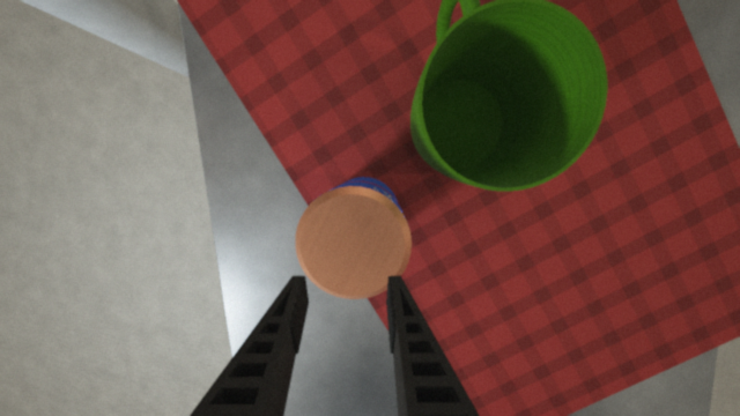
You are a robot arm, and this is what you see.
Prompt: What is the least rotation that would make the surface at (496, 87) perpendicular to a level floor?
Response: around 8°

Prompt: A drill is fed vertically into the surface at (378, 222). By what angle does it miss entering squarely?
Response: around 0°

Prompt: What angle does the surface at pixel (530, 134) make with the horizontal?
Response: around 85°

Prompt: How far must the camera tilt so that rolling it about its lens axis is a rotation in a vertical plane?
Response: around 81°

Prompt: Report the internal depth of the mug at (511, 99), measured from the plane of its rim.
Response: around 106 mm

